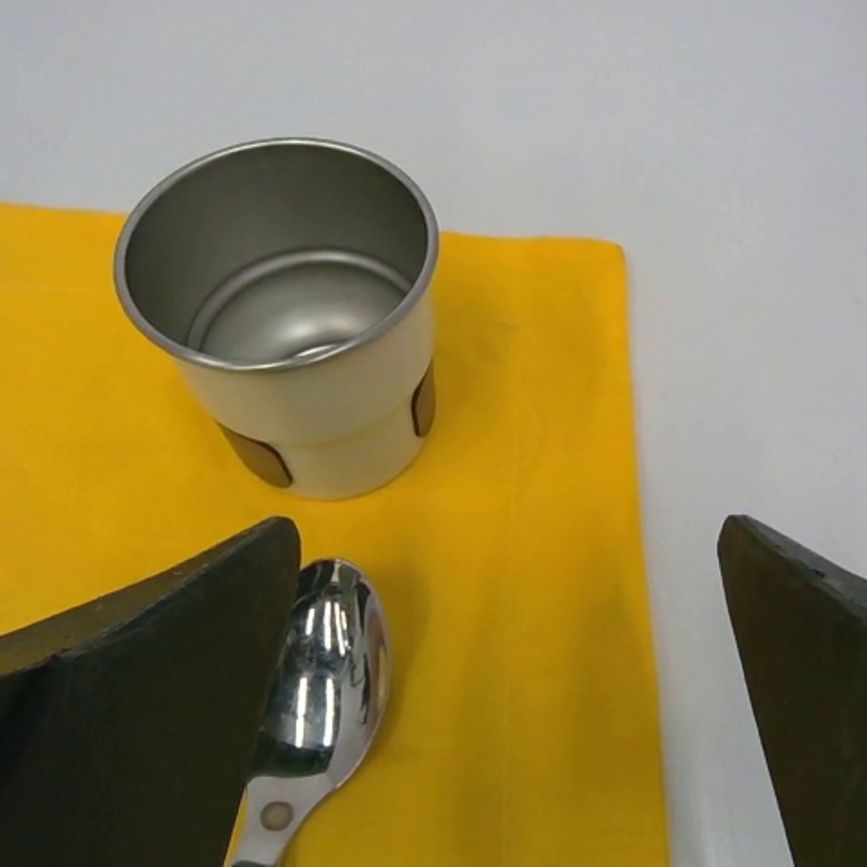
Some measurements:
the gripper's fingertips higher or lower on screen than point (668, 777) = higher
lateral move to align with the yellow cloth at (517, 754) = right by 0.1 cm
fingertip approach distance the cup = 10.0 cm
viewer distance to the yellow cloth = 19.1 cm
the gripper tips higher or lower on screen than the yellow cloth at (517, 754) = higher
